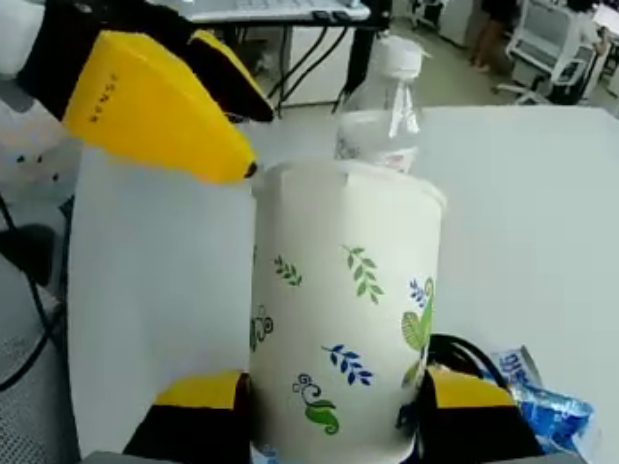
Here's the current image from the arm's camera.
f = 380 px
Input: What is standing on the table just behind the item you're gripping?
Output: A clear plastic bottle.
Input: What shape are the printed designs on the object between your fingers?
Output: Leafy sprigs and curly swirls.
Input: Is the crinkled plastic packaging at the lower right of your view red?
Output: No, it's blue.
Input: Order the surface at (593, 61) and the white paper cup at (345, 313) by distance to the camera: which is closest? Reply in plain English.
Output: That would be the white paper cup at (345, 313).
Input: For this image, is the surface at (578, 74) less than 1700 millimeters away from the camera?
Output: no
